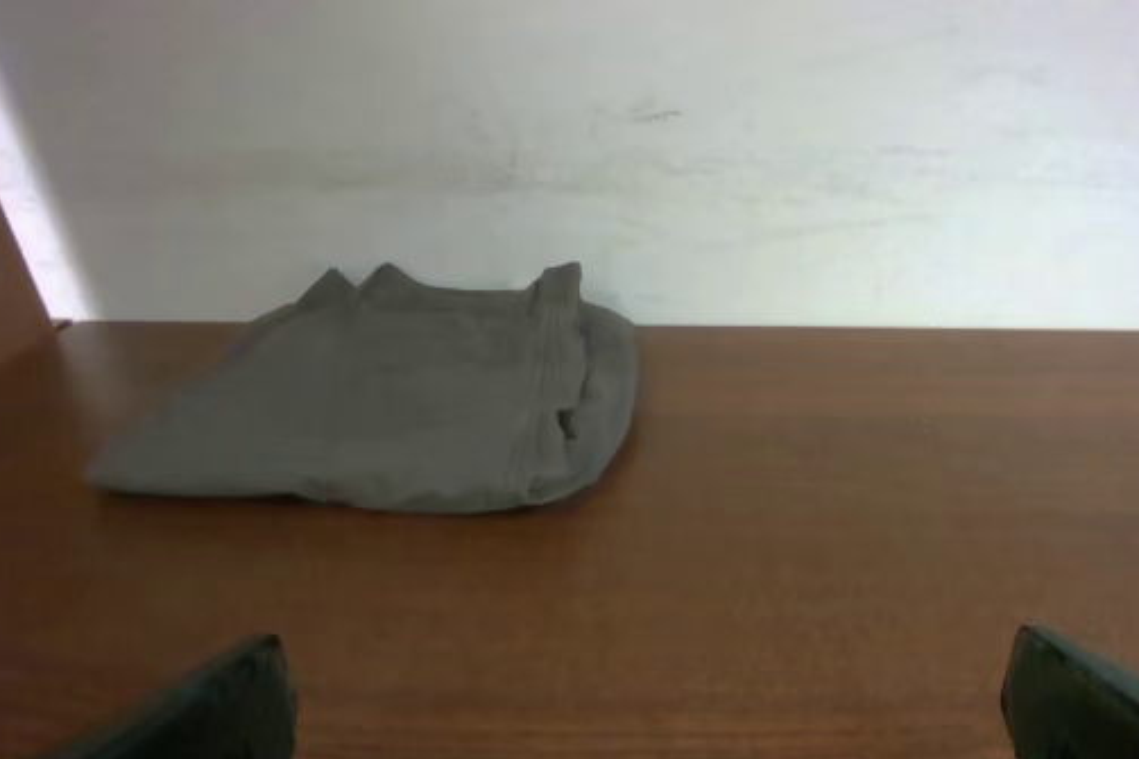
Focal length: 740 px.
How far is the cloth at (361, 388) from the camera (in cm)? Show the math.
Actual size ~ 30.3 cm
Edges: (178, 391), (634, 386)
Size in pixels = sqrt((634 - 178)**2 + (391 - 386)**2) = 456 px
Distance from the camera = focal length * actual size / size in pixels = 740 * 30.3 / 456 = 49.2 cm
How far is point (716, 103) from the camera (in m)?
0.545
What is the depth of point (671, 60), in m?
0.531
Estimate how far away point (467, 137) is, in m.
0.564
